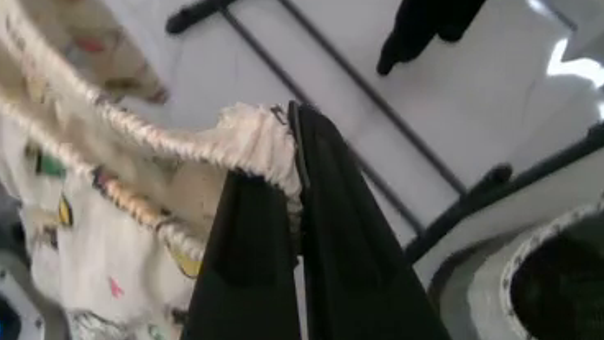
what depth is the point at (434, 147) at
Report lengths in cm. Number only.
122.2
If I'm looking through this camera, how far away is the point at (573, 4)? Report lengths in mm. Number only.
1326
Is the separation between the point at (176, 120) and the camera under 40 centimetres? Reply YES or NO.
NO
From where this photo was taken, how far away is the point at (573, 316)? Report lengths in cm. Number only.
112.4
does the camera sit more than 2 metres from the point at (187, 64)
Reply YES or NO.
NO
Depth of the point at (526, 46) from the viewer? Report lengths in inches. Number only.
53.9
